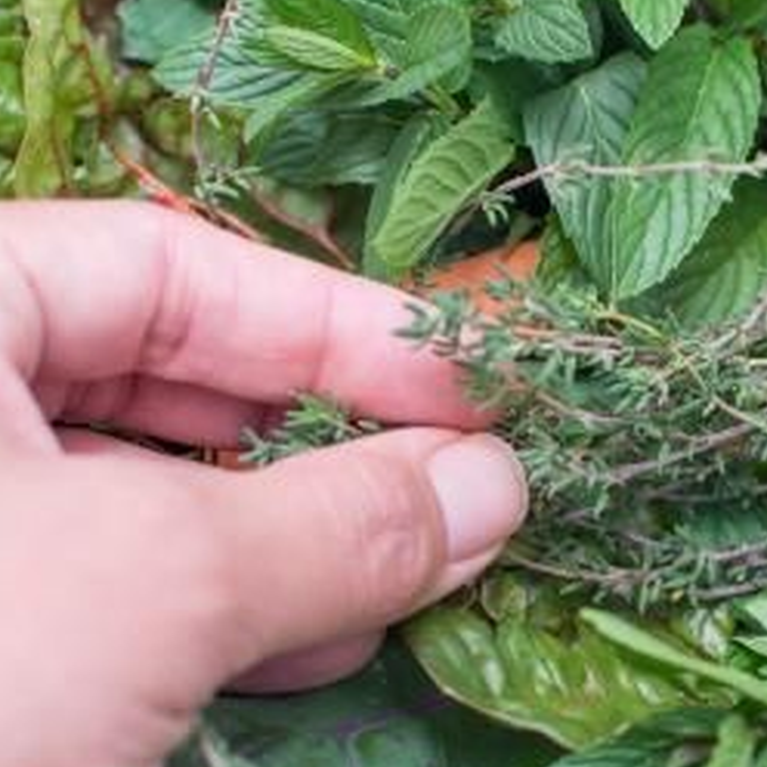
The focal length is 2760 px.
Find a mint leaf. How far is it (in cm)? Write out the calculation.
Pixel: (675, 159)
Opposite edges: (617, 298), (728, 38)
Size in the image = √((728 − 617)² + (298 − 38)²) = 283 px
True size ≈ 3.6 cm
Depth = focal length × true size ÷ size in the image = 2760 × 3.6 ÷ 283 = 35.1 cm
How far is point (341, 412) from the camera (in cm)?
34.6
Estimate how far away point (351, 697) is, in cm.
34.9
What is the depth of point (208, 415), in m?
0.360
